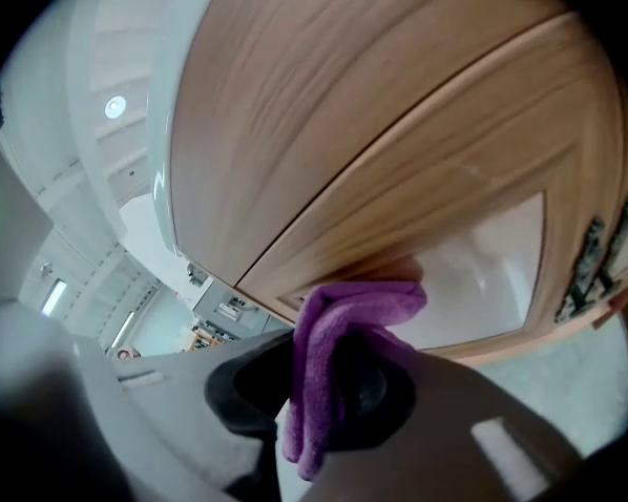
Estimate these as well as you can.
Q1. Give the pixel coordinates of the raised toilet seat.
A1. I can't see the raised toilet seat here.

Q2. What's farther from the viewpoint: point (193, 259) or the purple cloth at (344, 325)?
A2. point (193, 259)

